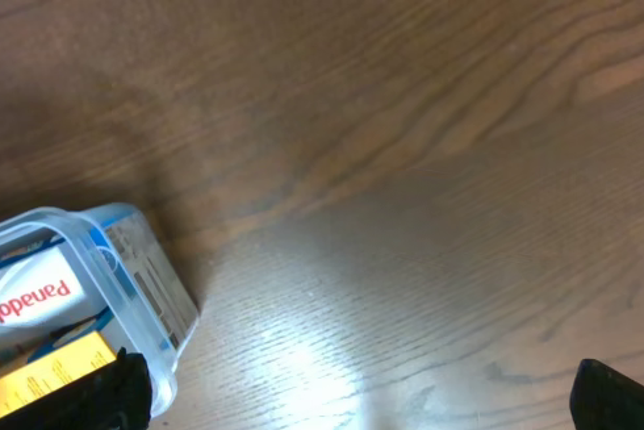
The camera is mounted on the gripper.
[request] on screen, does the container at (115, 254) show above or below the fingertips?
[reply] above
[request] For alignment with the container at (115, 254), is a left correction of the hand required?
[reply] yes
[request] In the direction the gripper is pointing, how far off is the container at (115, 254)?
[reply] 15.2 cm
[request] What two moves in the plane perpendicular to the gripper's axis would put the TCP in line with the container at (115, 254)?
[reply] left 14.7 cm; down 4.4 cm
